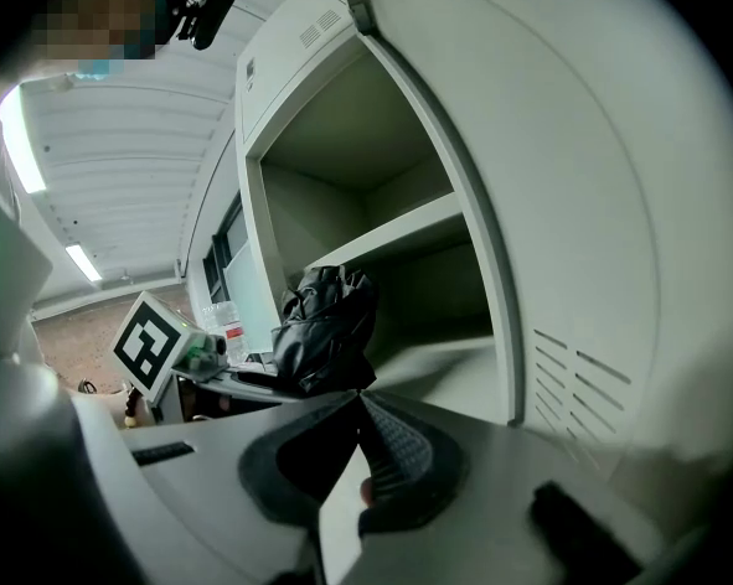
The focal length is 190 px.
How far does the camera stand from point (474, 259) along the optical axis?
446mm

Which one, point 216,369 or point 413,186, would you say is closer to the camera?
point 216,369

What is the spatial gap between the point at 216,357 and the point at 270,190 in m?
0.288

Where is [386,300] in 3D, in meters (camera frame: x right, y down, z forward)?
(0.057, 0.023, 0.538)

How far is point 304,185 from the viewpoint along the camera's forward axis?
36.2 cm

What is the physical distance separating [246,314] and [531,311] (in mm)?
2222

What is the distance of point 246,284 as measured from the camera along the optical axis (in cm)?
174.8

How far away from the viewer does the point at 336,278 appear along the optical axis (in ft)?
0.608

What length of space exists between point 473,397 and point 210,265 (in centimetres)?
411.7

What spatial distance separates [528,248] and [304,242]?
32.8 cm

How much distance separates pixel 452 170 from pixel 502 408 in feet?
0.547

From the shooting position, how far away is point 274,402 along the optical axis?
0.120 m

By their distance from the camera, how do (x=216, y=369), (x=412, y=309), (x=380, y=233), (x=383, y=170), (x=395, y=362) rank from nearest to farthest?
(x=216, y=369) → (x=380, y=233) → (x=395, y=362) → (x=383, y=170) → (x=412, y=309)

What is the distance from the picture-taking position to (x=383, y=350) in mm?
438

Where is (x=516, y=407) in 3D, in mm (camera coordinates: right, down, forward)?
(106, 79, 99)

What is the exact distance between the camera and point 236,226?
210.8 centimetres

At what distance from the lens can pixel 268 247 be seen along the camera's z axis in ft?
0.820

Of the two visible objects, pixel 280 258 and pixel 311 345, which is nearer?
pixel 311 345

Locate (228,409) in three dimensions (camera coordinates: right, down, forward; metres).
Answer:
(-0.105, 0.090, 0.108)

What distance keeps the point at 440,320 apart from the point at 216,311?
1.419m

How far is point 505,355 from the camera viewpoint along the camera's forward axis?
0.333ft

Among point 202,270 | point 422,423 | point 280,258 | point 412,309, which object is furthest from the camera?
point 202,270

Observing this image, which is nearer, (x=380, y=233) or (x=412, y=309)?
(x=380, y=233)
